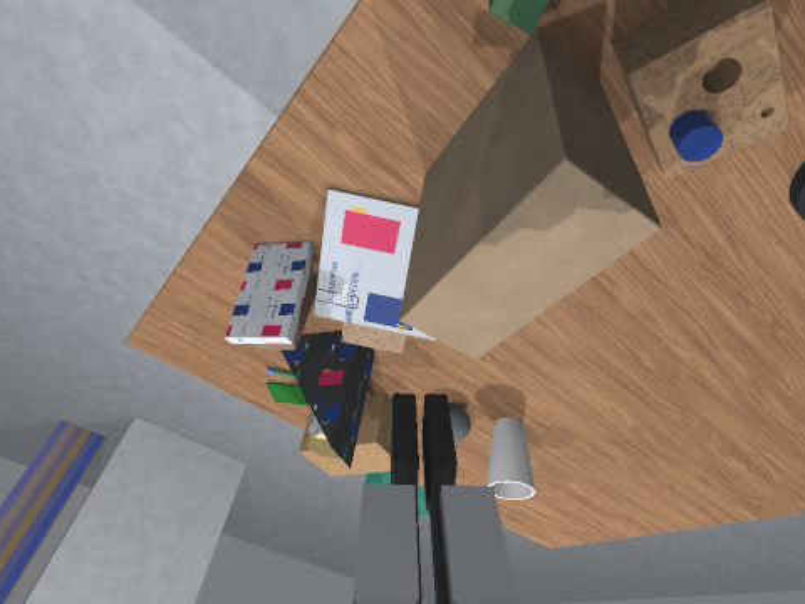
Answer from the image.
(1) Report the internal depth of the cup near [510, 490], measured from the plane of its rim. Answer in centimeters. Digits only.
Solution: 11
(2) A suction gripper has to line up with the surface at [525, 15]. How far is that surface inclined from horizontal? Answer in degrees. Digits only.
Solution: 0
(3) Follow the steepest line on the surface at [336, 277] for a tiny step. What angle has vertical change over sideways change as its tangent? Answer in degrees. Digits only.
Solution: 18
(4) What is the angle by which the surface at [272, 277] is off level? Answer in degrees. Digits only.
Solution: 78
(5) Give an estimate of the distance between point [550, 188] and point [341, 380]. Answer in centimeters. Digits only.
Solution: 40
